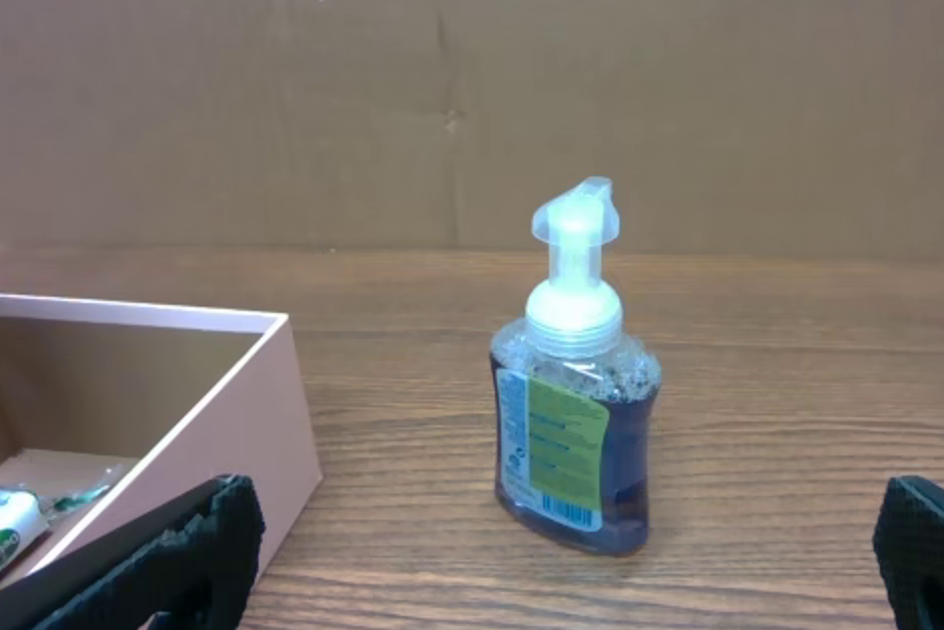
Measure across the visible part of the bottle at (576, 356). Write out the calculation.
True span ≈ 17.1 cm
Edge pixels: (576, 187), (576, 546)
Apparent span = 546 - 187 = 359 px
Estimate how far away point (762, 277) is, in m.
0.59
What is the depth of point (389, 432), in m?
0.39
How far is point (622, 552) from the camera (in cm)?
31.0
